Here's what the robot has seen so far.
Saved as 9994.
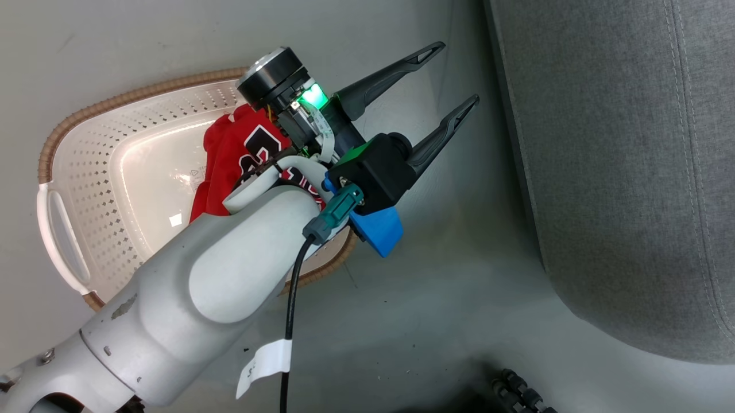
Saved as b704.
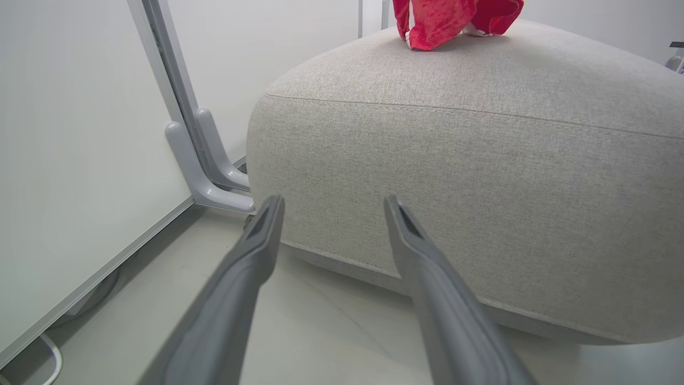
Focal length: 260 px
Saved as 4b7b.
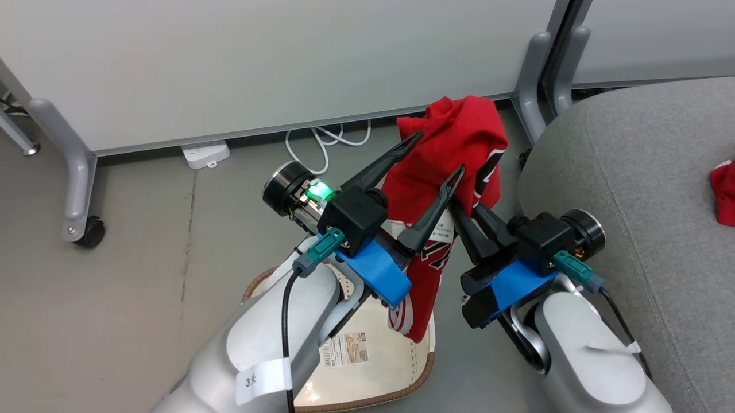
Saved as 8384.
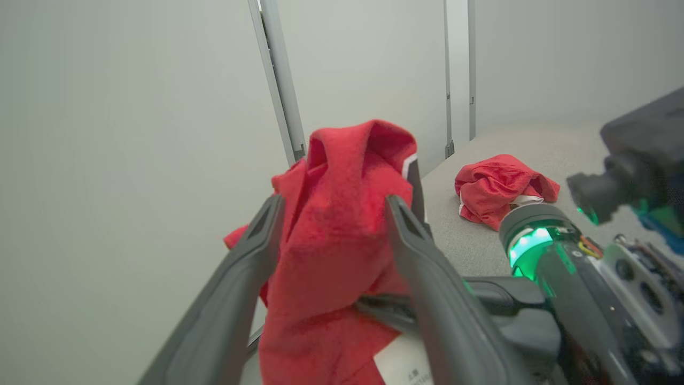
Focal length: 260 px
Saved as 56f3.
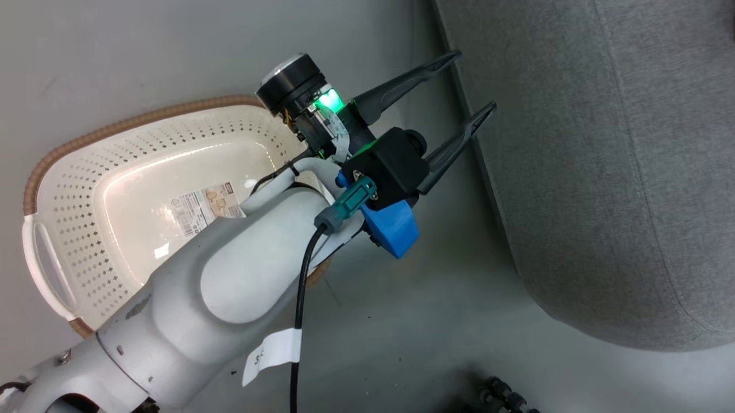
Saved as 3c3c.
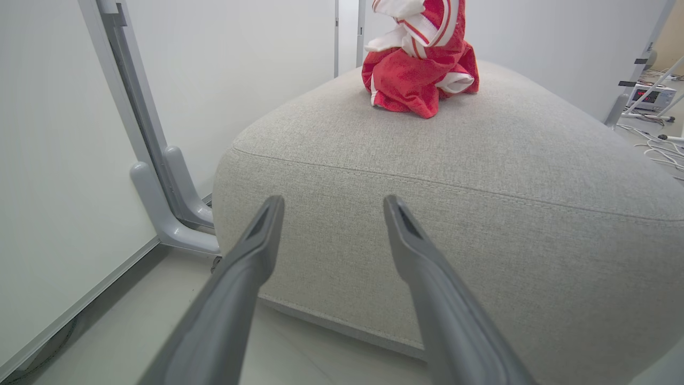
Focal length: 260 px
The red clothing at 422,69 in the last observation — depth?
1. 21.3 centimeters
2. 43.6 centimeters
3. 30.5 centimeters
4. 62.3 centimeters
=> 3
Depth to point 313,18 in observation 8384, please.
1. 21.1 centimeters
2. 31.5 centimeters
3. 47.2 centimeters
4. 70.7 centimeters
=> 4
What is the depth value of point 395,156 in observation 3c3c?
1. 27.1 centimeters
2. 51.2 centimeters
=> 1
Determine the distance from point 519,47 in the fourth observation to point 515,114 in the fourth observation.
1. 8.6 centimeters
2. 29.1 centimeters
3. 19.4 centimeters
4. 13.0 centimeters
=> 2
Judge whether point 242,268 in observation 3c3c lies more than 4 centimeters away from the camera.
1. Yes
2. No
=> 1
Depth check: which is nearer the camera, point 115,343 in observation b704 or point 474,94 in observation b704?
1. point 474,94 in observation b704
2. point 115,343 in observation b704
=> 1
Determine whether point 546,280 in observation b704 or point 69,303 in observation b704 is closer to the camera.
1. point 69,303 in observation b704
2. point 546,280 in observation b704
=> 2
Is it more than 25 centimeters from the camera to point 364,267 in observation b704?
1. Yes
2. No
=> 1
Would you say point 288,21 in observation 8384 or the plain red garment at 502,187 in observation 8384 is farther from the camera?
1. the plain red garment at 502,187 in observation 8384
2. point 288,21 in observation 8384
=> 2
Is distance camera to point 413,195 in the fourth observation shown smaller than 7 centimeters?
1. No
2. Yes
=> 1
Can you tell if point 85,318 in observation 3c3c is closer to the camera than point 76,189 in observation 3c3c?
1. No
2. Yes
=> 1
